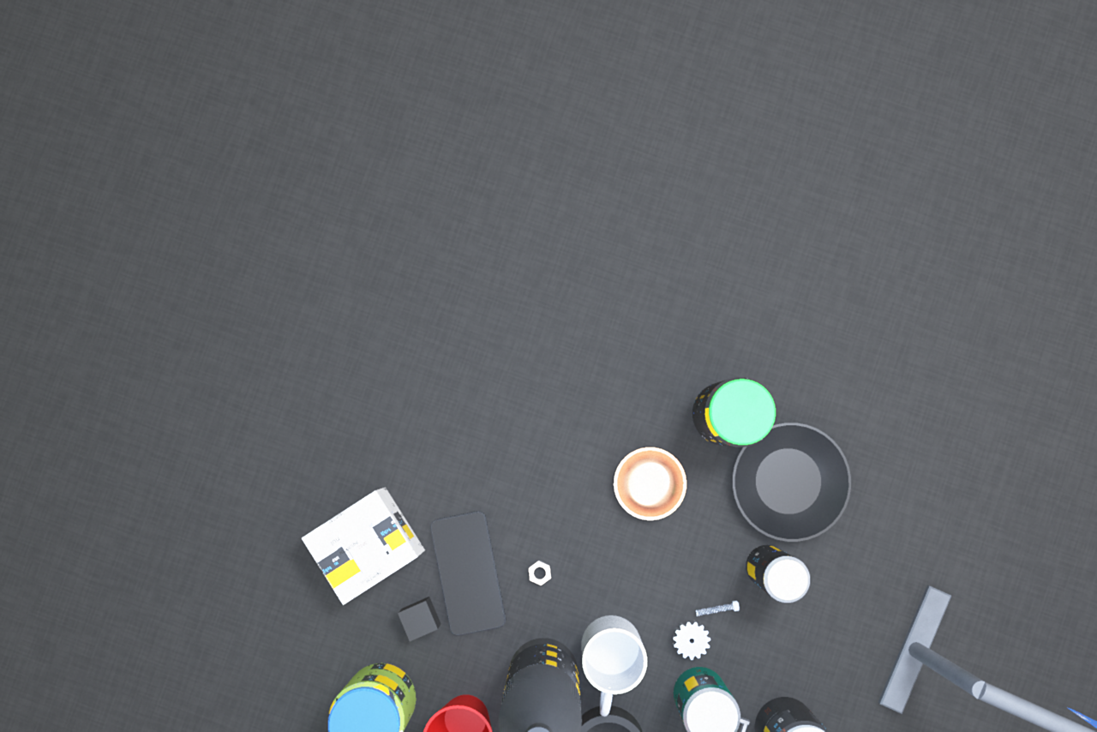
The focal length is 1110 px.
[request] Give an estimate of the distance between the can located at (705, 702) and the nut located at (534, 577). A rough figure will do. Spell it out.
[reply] Twenty-six centimetres.
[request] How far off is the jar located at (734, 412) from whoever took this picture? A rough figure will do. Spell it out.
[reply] One hundred twenty-six centimetres.
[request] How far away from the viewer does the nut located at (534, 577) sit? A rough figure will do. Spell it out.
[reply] One hundred thirty-nine centimetres.
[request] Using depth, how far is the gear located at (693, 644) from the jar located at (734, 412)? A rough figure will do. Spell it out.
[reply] Thirty-two centimetres.
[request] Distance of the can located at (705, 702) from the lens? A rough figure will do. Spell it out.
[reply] One hundred twenty-eight centimetres.
